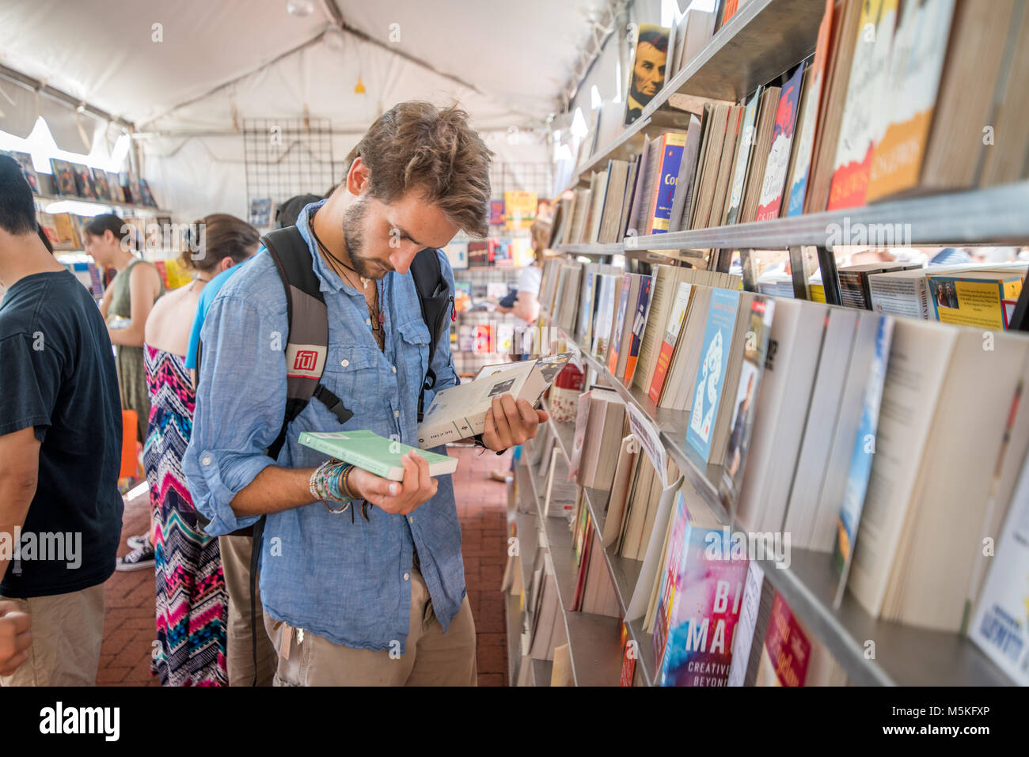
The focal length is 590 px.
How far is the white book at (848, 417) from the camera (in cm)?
66.5
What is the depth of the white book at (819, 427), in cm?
67.6
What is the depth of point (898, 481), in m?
0.58
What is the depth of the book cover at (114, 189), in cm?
594.5
